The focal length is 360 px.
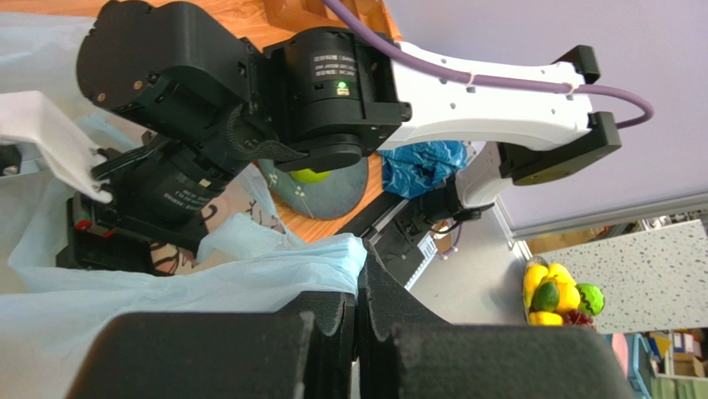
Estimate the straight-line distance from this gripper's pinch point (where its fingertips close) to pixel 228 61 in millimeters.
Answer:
121

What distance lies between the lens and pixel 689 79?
2.075 ft

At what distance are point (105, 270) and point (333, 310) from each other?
0.211 metres

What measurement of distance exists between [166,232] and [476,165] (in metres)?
0.427

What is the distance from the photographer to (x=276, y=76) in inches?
9.18

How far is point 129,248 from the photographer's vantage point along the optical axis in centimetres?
24.0

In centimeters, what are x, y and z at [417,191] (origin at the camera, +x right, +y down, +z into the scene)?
(11.4, -2.2, 70.8)

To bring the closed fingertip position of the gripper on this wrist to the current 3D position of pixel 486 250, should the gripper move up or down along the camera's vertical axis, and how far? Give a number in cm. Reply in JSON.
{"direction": "down", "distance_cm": 9.5}

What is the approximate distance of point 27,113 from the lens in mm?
198

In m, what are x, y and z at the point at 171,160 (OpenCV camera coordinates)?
(-0.123, -0.028, 0.234)

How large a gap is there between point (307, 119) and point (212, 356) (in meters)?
0.193

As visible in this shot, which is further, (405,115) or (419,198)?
(419,198)

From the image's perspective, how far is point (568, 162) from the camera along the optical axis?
326 mm

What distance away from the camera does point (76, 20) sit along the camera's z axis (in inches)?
14.55

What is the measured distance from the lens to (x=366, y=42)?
0.754 ft

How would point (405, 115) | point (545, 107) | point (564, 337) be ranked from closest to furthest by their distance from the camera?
point (564, 337) → point (405, 115) → point (545, 107)

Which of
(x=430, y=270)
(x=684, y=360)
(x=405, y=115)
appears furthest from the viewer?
(x=684, y=360)

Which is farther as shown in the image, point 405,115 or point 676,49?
point 676,49

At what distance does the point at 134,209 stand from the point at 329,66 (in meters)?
0.159

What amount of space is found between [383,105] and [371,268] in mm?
135

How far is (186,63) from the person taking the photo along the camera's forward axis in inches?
6.33

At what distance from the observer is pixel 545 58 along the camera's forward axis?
2.414 feet

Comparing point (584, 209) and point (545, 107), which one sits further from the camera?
point (584, 209)

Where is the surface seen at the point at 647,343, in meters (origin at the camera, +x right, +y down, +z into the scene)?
(2.880, 1.408, 3.549)

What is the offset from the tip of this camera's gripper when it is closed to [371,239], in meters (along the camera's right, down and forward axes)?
(0.020, 0.044, 0.455)

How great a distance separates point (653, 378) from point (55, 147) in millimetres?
4708

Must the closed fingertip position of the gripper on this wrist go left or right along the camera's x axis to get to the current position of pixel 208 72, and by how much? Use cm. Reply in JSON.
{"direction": "left", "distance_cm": 7.1}
